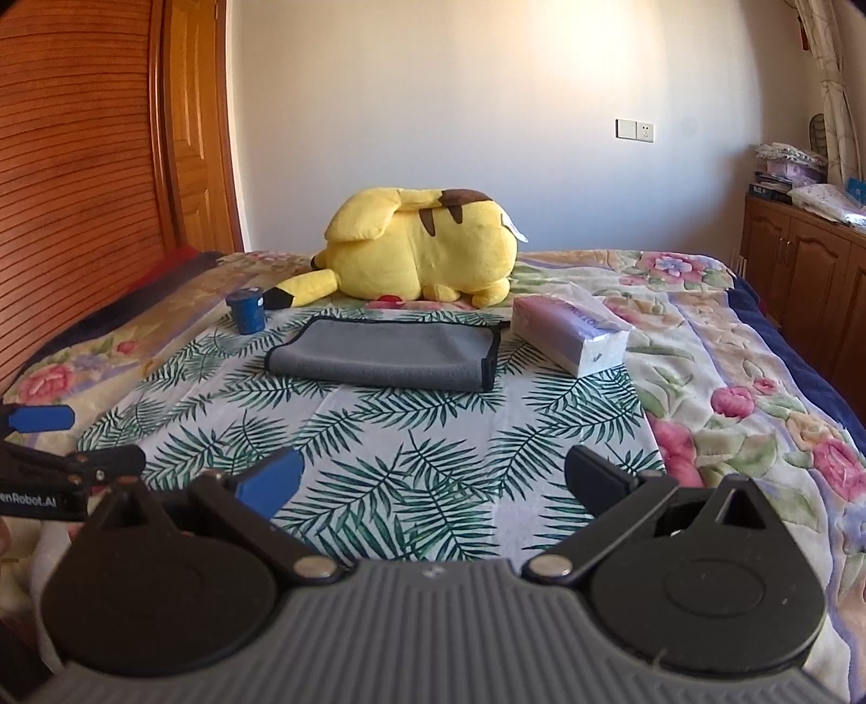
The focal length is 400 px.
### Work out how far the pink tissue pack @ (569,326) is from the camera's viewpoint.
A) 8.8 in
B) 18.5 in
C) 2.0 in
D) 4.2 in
B)

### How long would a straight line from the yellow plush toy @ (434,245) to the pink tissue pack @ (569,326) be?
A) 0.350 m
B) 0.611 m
A)

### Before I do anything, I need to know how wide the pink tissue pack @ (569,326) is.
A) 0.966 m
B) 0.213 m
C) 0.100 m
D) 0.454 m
C)

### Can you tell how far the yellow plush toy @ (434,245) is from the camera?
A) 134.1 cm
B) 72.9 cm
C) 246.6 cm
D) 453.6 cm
B)

